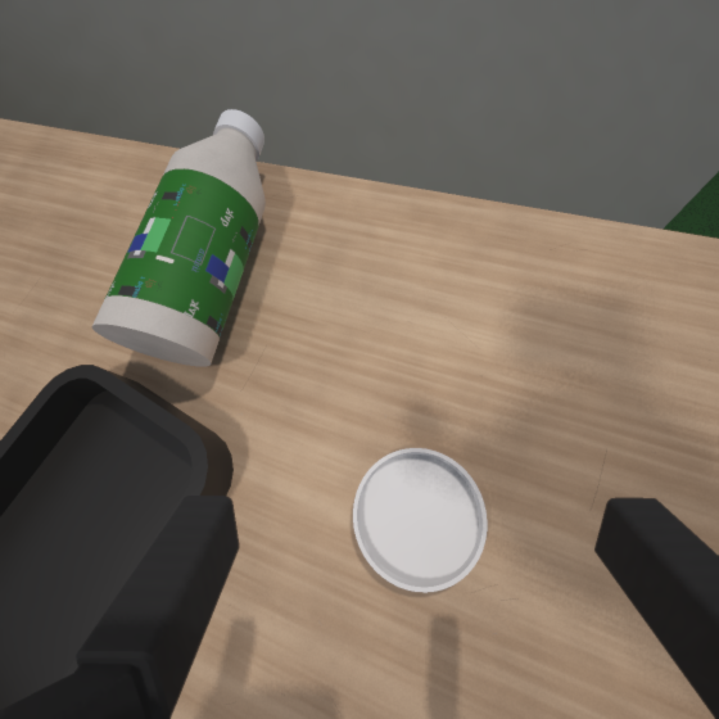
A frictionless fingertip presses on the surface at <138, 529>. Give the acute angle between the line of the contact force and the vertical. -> around 0°
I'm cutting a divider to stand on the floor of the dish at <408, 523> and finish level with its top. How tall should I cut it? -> around 0.007m
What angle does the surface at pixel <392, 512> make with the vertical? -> around 90°
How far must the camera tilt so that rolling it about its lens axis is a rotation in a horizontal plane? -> around 21°
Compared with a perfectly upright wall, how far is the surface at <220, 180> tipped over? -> around 51°
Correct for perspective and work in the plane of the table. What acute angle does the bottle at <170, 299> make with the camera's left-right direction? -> around 78°
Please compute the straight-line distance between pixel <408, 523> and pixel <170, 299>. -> around 0.158m
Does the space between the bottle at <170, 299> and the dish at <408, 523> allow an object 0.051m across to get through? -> yep
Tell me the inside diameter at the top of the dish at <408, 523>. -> around 0.057m
